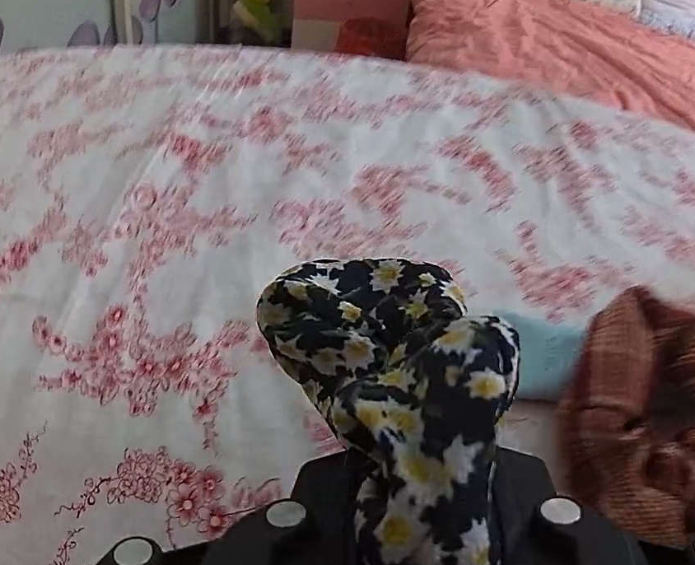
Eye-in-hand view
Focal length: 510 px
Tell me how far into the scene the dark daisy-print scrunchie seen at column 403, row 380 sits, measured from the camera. ~9 cm
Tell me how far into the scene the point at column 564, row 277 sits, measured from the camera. ~20 cm
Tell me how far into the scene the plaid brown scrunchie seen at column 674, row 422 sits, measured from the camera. ~12 cm
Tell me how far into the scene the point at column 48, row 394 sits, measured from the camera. ~15 cm
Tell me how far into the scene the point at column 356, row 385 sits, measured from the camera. ~9 cm
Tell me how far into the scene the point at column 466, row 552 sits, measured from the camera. ~7 cm
